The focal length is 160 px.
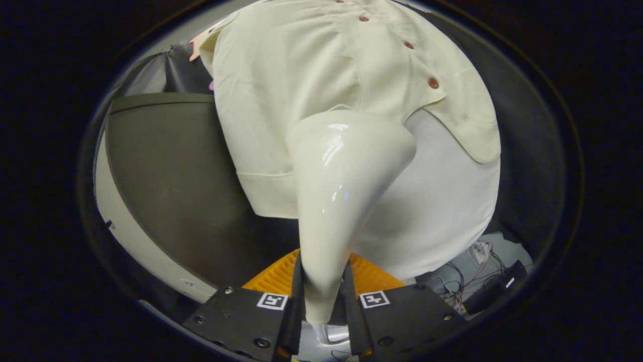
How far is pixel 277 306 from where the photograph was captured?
0.057m

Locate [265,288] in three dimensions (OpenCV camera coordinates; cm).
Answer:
(-3.7, 7.1, 7.9)

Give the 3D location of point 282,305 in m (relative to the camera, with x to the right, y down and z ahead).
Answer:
(-0.021, 0.066, 0.058)

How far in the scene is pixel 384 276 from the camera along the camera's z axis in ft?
0.302

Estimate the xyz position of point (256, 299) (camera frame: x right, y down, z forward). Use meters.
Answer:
(-0.035, 0.066, 0.059)

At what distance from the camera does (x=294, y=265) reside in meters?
0.114

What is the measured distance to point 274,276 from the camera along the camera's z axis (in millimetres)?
95

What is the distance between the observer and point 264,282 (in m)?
0.085

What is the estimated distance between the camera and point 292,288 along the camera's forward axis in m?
0.082

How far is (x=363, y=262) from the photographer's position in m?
0.117

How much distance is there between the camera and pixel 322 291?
10.5 centimetres

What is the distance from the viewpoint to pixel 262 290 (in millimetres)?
75
